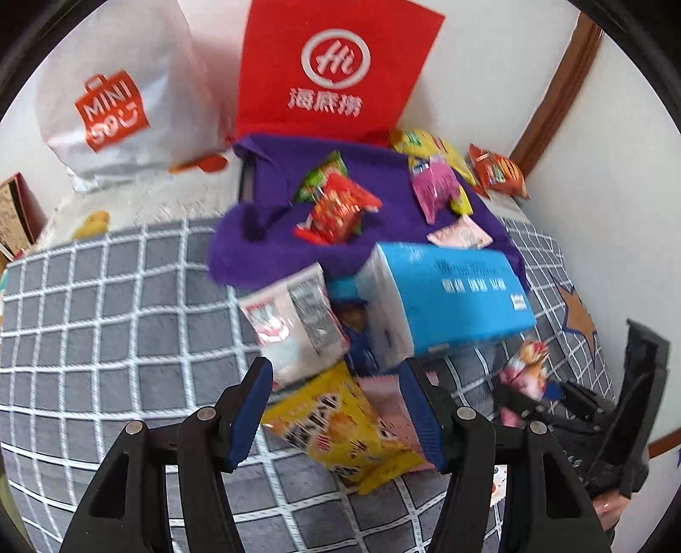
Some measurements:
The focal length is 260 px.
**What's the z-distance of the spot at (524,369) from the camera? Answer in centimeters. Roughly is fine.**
17 cm

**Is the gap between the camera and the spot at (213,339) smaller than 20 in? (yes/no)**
Yes

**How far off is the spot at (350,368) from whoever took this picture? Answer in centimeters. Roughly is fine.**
18 cm

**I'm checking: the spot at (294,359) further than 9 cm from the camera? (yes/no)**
Yes

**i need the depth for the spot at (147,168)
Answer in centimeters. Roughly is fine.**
24 cm

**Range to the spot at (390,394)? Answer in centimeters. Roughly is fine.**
16 cm

